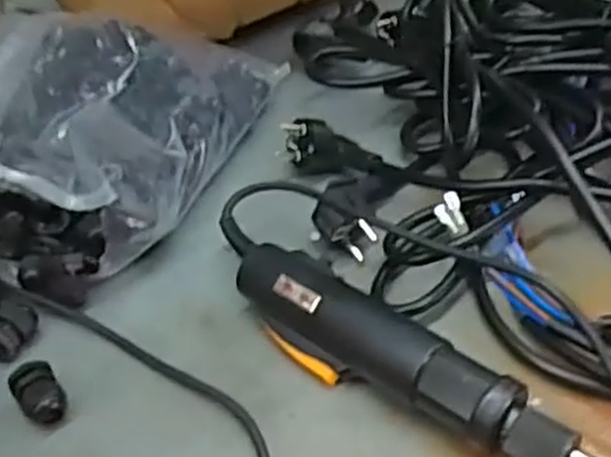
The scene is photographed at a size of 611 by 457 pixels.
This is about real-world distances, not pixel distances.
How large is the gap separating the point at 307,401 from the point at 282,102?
10.85 inches

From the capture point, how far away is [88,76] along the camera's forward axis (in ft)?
1.735

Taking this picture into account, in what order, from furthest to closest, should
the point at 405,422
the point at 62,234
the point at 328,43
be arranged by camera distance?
the point at 328,43
the point at 62,234
the point at 405,422

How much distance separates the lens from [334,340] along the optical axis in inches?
16.47

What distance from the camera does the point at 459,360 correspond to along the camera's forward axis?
0.394m

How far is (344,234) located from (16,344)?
20.2 centimetres

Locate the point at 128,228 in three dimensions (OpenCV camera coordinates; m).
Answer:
(-0.105, 0.001, 0.478)

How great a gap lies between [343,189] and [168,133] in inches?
4.65

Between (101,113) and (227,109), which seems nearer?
(101,113)

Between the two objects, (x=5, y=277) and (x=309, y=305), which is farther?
(x=5, y=277)

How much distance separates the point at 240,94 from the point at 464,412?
30.0 centimetres

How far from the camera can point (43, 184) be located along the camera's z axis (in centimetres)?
45.7

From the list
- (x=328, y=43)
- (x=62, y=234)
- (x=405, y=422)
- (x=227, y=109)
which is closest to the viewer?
(x=405, y=422)

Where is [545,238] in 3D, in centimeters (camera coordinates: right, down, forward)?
(15.4, 0.7, 50.3)

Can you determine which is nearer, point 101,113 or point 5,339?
point 5,339

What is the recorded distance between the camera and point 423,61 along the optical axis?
557mm

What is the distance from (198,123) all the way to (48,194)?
0.118 meters

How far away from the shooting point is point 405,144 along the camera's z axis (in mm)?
561

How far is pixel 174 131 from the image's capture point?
0.512m

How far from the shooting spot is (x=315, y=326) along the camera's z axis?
0.423 m

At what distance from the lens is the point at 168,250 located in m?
0.524

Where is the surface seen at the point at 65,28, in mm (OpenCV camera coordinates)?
(-154, -128, 522)

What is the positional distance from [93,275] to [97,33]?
6.63 inches
